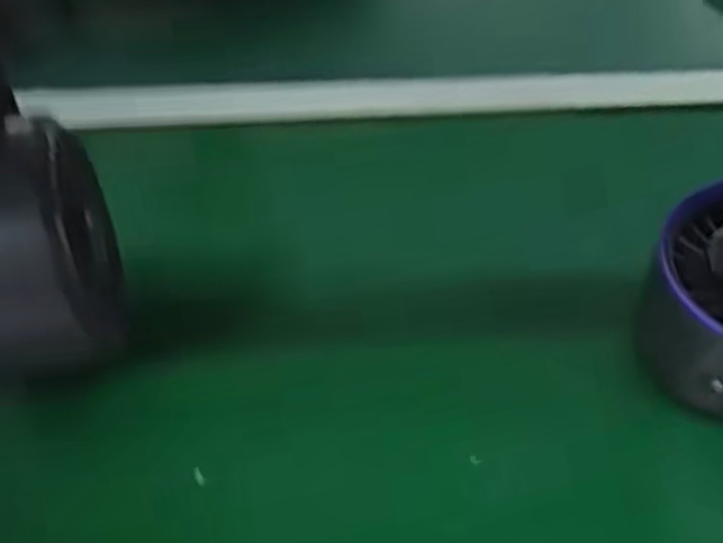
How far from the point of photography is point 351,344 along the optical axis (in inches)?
26.93

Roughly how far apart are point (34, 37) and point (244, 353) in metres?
0.413

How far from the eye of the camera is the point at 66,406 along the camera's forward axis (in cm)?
59.9

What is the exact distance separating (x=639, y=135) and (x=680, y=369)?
220 mm

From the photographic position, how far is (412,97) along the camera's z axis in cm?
69.5

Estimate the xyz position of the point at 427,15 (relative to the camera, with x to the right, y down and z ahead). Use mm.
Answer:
(131, -464, 1615)

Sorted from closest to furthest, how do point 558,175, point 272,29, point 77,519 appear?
point 77,519, point 558,175, point 272,29

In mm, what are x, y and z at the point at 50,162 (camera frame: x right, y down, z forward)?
(-151, -51, 459)

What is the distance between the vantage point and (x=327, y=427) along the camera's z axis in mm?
668

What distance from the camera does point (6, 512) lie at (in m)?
0.561

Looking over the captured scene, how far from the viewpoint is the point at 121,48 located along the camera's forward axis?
942 mm

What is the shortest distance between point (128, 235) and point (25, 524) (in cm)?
21.7

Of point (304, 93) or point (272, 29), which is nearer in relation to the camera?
point (304, 93)

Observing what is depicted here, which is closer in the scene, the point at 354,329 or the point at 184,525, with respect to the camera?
the point at 184,525

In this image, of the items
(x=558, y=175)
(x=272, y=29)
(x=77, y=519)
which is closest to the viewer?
(x=77, y=519)

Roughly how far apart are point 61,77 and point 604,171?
1.850 feet

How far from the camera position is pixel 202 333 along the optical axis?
26.47 inches

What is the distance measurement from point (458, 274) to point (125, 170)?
25.9 cm

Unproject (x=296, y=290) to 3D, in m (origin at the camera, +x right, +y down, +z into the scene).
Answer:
(-0.049, 0.018, 0.692)

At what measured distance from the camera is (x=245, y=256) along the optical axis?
69.1 cm

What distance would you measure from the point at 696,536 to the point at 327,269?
13.83 inches

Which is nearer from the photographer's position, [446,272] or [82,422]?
[82,422]

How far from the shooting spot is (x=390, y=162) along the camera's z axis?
0.696m
